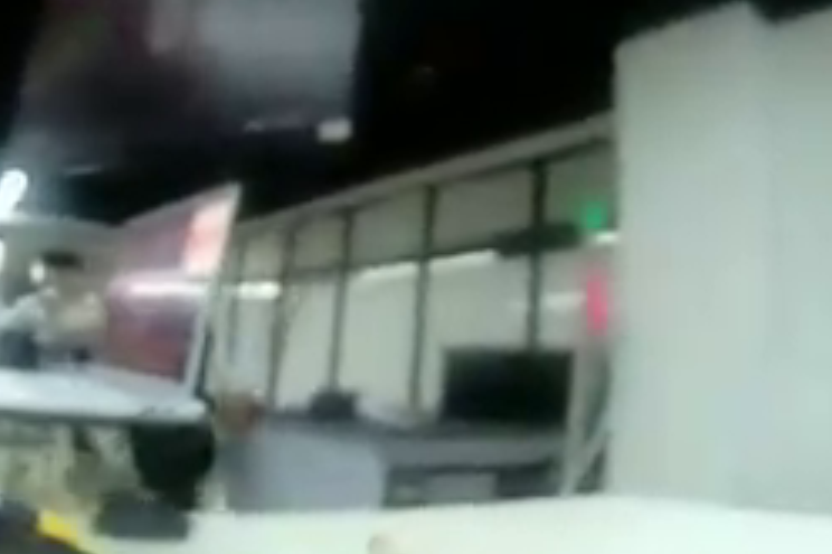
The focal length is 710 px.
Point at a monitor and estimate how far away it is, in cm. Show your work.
Pixel: (166, 253)
Opposite edges: (138, 373), (178, 203)
Size in the image = √((178 − 138)² + (373 − 203)²) = 175 px
Actual size ≈ 22.8 cm
Depth = focal length × actual size / size in the image = 710 × 22.8 / 175 = 92.5 cm
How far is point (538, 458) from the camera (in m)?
2.948
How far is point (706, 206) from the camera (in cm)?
334.4
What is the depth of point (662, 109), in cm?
363.2
